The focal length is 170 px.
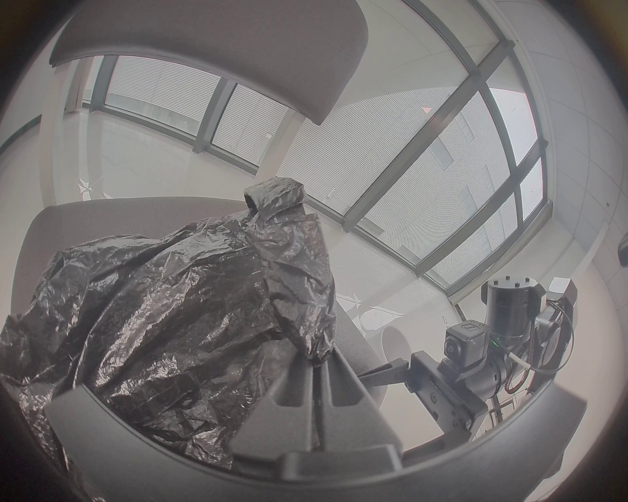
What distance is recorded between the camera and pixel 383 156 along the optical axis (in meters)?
1.237

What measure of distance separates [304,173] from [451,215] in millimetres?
1749

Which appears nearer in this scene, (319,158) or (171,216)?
(171,216)

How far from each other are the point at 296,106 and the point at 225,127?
131.3 centimetres

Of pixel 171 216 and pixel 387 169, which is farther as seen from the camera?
pixel 387 169

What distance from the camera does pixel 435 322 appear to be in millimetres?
1546

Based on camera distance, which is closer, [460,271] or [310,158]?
[310,158]

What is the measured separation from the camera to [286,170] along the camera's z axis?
1297 mm

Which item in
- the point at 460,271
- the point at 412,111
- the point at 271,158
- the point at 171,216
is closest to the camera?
the point at 171,216

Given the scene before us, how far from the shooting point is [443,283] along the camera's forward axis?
254.1 cm

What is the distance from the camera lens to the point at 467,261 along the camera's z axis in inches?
86.54

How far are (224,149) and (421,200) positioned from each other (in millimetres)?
1876

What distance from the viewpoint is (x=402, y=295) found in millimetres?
1439

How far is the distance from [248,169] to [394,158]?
122.7 centimetres

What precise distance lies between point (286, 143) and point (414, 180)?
5.020ft

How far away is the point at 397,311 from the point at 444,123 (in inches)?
61.82

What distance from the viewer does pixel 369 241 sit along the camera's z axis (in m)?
1.722

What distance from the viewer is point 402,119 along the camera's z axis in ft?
3.350

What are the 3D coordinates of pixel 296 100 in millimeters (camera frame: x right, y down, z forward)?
(-25, -215, 186)

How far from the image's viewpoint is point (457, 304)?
101.10 inches

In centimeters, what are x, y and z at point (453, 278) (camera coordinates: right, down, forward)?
(249.1, 47.3, 248.1)

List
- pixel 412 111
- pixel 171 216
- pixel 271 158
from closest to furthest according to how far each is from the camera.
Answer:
pixel 171 216
pixel 271 158
pixel 412 111

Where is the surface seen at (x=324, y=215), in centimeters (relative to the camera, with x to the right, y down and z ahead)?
(9.6, -33.6, 151.7)
